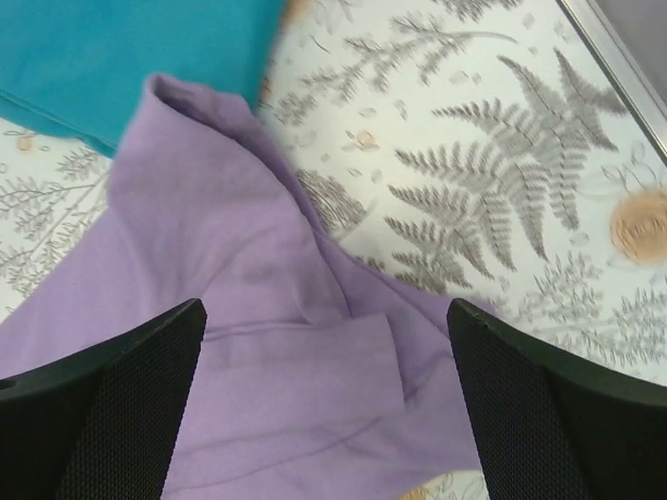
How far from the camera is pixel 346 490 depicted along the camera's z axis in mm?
269

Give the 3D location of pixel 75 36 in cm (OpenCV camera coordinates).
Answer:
(-13.9, -11.5, 22.8)

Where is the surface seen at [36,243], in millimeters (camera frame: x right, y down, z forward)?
(-189, -4, 269)

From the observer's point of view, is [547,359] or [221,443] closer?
[547,359]

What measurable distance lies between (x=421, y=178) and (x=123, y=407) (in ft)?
0.620

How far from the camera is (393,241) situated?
244 mm

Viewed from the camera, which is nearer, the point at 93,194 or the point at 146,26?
the point at 146,26

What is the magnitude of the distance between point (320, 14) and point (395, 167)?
0.092 m

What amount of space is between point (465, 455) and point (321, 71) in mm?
239

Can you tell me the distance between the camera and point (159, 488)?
0.109 metres

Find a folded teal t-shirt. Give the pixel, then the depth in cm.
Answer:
[111, 51], 22.6 cm

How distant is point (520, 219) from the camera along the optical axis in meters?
0.235

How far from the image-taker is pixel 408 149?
0.774 feet

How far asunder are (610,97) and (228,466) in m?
0.310

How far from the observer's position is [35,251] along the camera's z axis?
0.884ft

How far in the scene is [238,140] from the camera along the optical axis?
228 mm

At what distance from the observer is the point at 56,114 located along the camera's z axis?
233mm

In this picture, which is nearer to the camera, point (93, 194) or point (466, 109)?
point (466, 109)
